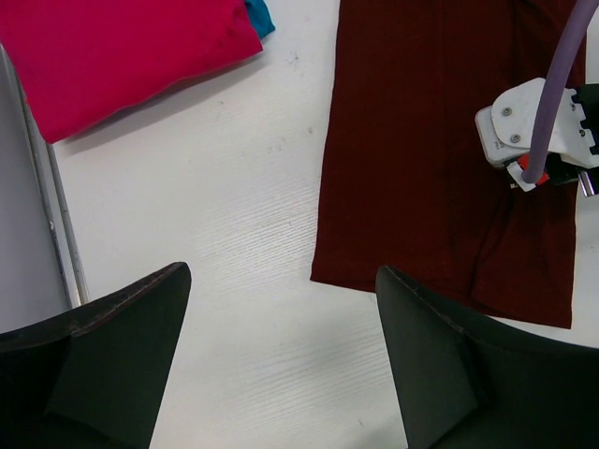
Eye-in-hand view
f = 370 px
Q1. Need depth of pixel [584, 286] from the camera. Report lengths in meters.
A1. 0.351 meters, roughly.

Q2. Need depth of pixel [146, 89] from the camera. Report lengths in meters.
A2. 0.345 meters, roughly.

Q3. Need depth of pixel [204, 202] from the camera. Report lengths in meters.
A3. 0.386 meters, roughly.

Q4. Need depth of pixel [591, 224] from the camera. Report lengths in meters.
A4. 0.358 meters, roughly.

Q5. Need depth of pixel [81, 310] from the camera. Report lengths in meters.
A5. 0.095 meters, roughly.

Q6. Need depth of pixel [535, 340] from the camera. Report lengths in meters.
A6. 0.073 meters, roughly.

